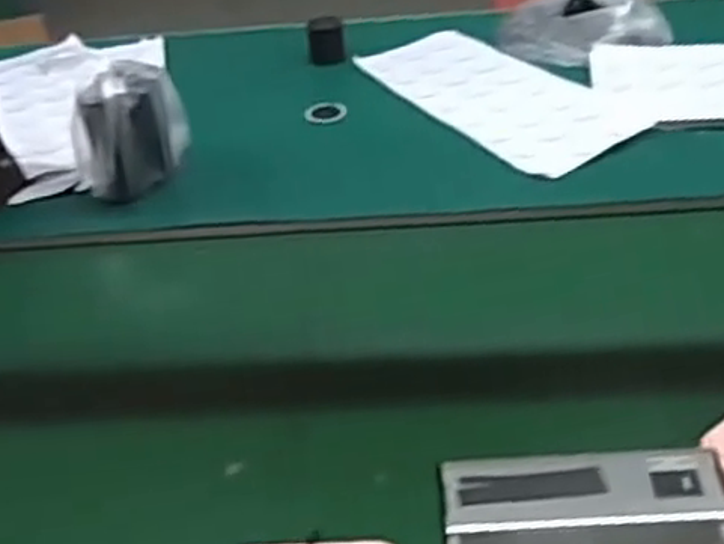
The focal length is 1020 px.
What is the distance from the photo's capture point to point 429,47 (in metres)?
1.162

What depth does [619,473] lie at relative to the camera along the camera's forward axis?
0.447 m

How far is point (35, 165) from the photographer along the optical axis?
0.995 m

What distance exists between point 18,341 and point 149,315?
0.425 ft

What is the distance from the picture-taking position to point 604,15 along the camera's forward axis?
1111mm

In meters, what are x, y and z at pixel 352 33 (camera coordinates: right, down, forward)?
(-0.010, -0.266, 1.149)

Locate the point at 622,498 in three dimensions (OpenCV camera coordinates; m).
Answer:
(0.112, 0.097, 0.436)

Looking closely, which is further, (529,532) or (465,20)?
(465,20)

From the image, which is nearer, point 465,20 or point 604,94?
point 604,94

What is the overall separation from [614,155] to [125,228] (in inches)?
17.94

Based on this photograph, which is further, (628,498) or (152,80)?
(152,80)

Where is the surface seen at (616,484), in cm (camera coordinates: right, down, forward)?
(11.1, 9.3, 44.2)

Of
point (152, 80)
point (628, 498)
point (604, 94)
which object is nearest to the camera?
point (628, 498)

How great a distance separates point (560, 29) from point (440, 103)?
16.6 cm

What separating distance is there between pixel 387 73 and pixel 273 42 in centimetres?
14.2

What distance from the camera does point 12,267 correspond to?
3.159ft

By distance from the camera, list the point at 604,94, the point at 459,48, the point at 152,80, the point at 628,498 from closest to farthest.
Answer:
the point at 628,498
the point at 152,80
the point at 604,94
the point at 459,48

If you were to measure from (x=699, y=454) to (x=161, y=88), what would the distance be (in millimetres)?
627

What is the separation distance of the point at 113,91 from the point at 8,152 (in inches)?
7.21

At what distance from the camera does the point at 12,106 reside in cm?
109.3

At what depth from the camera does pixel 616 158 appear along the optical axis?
3.064 feet

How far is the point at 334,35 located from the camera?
1127 millimetres

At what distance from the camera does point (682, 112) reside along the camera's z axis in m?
0.960
